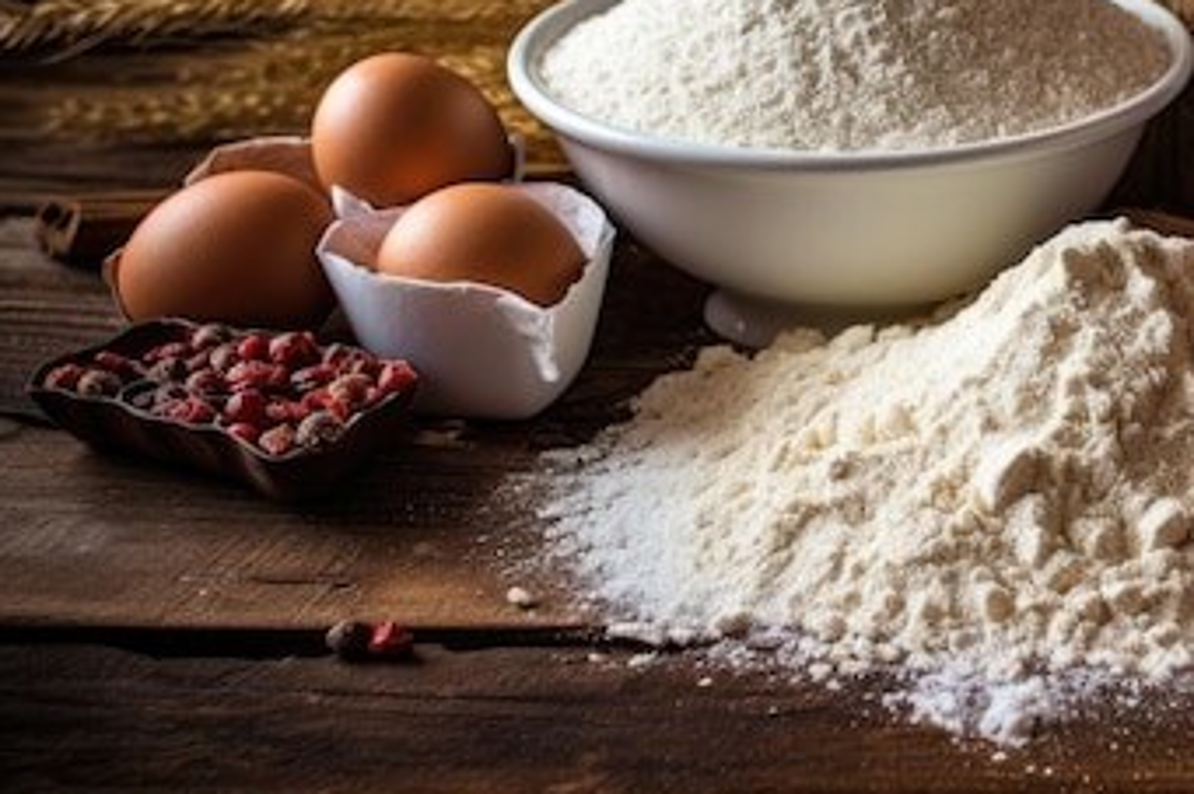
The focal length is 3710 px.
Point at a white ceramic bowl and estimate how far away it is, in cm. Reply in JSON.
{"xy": [838, 197], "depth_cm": 100.7}
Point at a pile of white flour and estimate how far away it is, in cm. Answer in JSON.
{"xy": [1055, 505], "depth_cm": 92.4}
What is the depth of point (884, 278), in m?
1.035
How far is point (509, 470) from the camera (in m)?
0.994
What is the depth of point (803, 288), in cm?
104.1
